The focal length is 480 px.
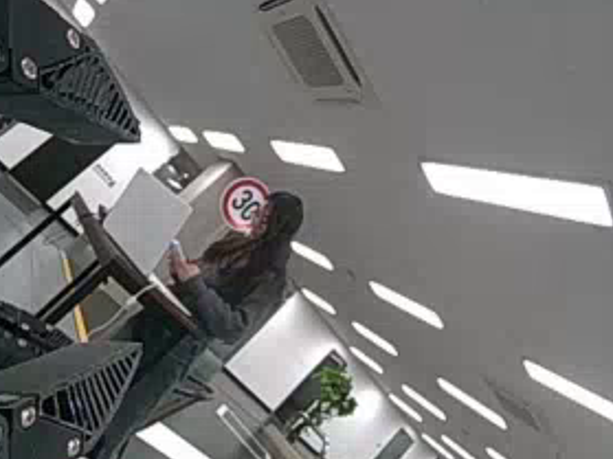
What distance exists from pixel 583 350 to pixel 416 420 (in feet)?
18.227

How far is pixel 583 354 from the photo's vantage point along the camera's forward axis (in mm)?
3574

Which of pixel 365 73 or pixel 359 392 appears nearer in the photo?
pixel 365 73

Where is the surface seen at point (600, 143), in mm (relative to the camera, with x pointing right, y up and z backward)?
(1321, 385, -2151)

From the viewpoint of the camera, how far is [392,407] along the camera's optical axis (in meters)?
8.437

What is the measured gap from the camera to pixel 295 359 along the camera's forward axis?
8.753 meters

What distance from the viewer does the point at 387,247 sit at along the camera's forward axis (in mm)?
5100

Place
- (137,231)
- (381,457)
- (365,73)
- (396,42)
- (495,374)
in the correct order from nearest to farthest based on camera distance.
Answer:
(137,231) < (396,42) < (365,73) < (495,374) < (381,457)

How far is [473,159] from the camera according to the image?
2955 millimetres

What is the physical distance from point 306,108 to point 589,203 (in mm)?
2507

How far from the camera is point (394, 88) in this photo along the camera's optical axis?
306.8 centimetres

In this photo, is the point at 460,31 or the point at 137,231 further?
the point at 460,31

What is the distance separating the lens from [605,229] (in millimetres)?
2506

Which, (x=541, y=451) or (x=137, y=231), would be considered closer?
(x=137, y=231)

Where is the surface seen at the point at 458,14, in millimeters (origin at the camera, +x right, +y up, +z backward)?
(712, 1015, -2264)

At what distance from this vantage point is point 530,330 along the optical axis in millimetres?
3969

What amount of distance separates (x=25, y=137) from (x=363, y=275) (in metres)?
6.251

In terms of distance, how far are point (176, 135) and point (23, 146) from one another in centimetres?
258.6

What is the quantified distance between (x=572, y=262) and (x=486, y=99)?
3.902ft

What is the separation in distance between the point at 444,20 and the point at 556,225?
134.0cm

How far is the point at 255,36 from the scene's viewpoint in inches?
157.53

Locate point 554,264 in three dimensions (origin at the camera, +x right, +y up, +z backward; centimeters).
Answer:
(159.9, -22.8, -307.6)

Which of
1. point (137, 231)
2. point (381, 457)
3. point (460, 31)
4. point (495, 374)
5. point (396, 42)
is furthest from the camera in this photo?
point (381, 457)
